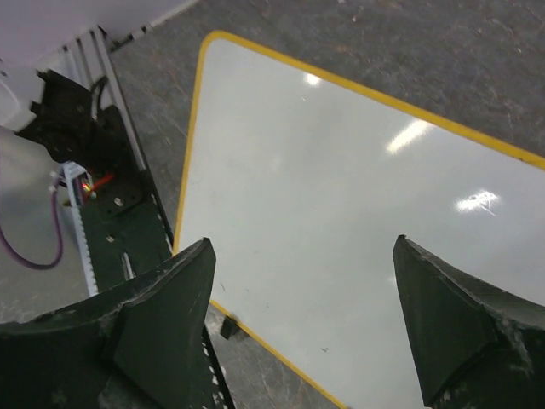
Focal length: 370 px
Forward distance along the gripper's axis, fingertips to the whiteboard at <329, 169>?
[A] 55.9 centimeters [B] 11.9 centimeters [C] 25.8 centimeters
B
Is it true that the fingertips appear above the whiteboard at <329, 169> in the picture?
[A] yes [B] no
B
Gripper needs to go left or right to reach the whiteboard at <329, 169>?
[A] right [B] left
A
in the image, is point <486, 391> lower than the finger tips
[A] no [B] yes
B
